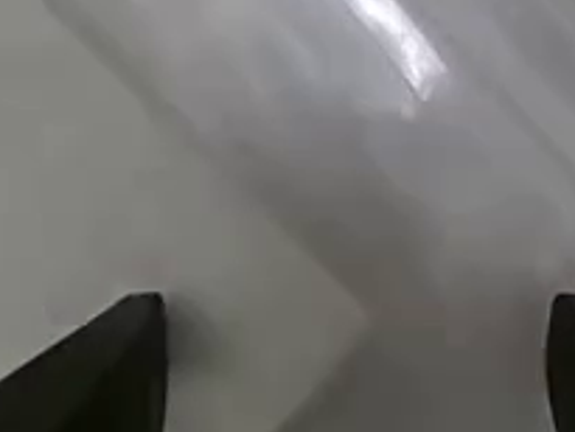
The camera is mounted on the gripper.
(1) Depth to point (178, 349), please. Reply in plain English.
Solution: Point (178, 349) has a depth from the camera of 0.116 m.
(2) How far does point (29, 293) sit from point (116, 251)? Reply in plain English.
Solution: The 3D distance between point (116, 251) and point (29, 293) comes to 0.012 m.
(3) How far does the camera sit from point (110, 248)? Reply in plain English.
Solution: The camera is separated from point (110, 248) by 0.115 m.
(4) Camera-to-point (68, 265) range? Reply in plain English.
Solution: In camera coordinates, point (68, 265) has a depth of 0.115 m.
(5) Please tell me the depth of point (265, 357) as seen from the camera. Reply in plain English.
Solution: Point (265, 357) sits 0.115 m from the camera.
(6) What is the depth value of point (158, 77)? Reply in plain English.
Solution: Seen from the camera, point (158, 77) lies at a depth of 0.115 m.
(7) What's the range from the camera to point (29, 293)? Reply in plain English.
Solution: From the viewpoint of this photo, point (29, 293) is 0.115 m away.
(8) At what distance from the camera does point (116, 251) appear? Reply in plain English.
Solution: The distance between the lens and point (116, 251) is 0.115 m.
